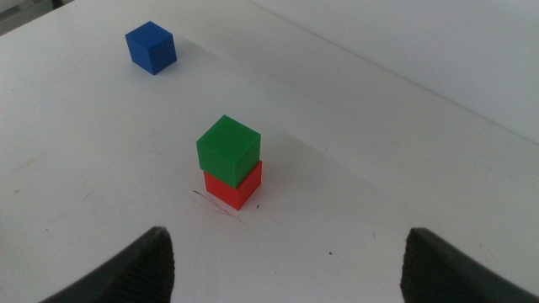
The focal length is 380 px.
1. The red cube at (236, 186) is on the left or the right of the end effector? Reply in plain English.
Left for the red cube at (236, 186).
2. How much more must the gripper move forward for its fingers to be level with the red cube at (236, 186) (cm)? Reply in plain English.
Approx. 29.6 cm.
